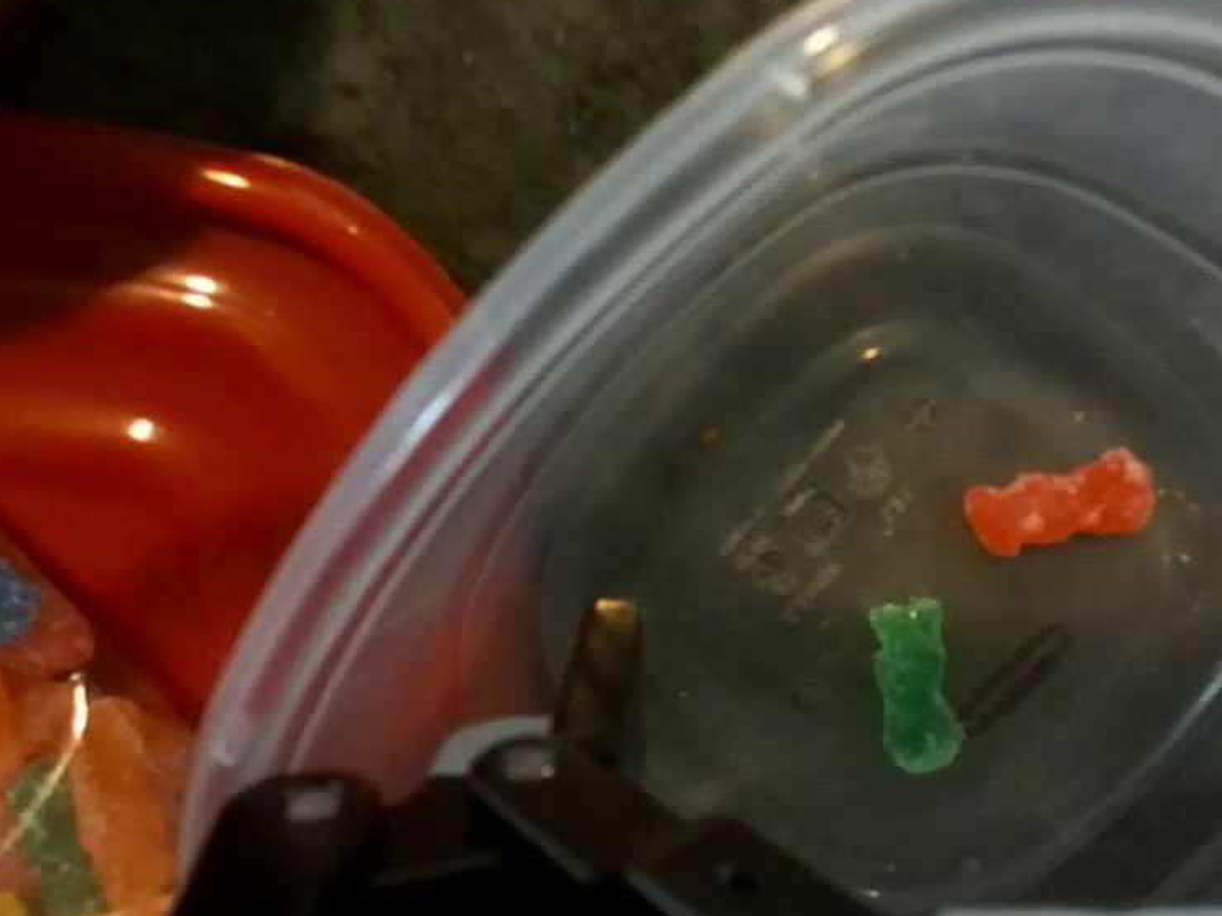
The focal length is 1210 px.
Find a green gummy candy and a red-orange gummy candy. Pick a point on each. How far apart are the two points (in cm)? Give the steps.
Green gummy candy: at (915, 689), depth ≈ 20.1 cm
Red-orange gummy candy: at (1058, 502), depth ≈ 19.4 cm
Difference across the image ≈ 3.8 cm
Depth difference = 20.1 - 19.4 = 0.7 cm
Distance = √(difference across the image² + depth difference²) = √(3.8² + 0.7²) = 3.9 cm
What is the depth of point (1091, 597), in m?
0.20
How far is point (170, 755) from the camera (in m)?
0.18
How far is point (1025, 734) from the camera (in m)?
0.21
